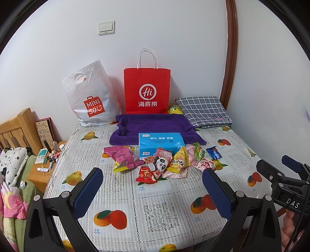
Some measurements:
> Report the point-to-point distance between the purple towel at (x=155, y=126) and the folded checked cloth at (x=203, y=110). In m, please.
The straight-line distance between the purple towel at (x=155, y=126) and the folded checked cloth at (x=203, y=110) is 0.328 m.
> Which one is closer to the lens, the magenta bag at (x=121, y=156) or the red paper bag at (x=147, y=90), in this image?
Looking at the magenta bag at (x=121, y=156) and the red paper bag at (x=147, y=90), what sits nearer the lens is the magenta bag.
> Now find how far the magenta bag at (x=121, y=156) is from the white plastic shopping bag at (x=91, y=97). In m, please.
The estimated distance from the magenta bag at (x=121, y=156) to the white plastic shopping bag at (x=91, y=97) is 0.335 m.
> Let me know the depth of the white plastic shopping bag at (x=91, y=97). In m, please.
Along the camera's viewing axis, the white plastic shopping bag at (x=91, y=97) is 0.476 m out.
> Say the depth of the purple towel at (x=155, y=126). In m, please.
The distance between the camera and the purple towel at (x=155, y=126) comes out to 0.580 m.
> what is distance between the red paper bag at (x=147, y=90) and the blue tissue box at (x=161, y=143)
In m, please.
In the real scene, the red paper bag at (x=147, y=90) and the blue tissue box at (x=161, y=143) are separated by 0.301 m, point to point.
